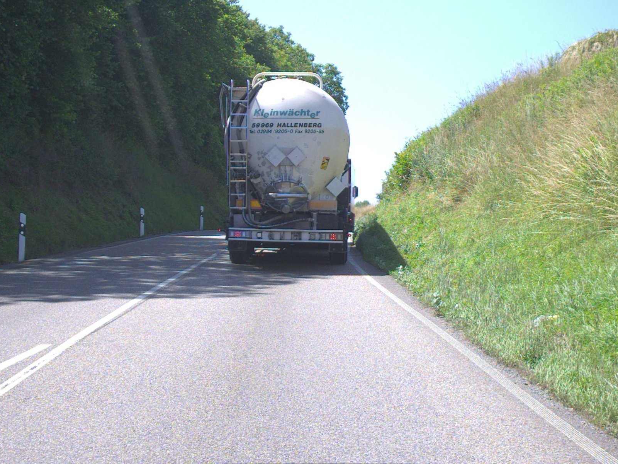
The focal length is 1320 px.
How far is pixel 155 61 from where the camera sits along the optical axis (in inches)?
1913

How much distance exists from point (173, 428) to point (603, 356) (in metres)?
4.78

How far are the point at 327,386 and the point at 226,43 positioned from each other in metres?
43.4

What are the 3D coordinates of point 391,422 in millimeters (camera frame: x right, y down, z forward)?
(590, 1344, 9411)

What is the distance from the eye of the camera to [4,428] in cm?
888

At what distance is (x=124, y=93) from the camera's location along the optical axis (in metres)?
48.8

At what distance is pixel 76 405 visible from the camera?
998 cm

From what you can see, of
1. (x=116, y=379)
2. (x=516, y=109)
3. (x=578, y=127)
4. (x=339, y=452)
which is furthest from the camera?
(x=516, y=109)

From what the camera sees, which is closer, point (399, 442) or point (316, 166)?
point (399, 442)

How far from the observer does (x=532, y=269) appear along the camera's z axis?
18.9 meters

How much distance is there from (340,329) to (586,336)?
3.63 meters

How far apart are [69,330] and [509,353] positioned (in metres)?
5.22

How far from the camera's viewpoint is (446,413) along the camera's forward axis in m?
9.90

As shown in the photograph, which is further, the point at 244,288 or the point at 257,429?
the point at 244,288

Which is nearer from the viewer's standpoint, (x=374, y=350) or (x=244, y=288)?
(x=374, y=350)

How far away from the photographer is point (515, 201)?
2577 centimetres

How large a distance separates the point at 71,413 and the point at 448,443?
9.08ft

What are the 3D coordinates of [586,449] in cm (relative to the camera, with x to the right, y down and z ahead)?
(179, 139, 856)

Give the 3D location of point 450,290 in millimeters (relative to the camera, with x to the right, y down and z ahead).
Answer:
(2060, 850, 19207)

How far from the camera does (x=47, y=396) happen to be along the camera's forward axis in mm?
10267

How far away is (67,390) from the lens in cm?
1062

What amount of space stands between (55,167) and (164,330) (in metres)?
22.8

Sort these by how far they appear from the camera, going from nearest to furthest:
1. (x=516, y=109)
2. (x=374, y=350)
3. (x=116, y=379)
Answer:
(x=116, y=379)
(x=374, y=350)
(x=516, y=109)
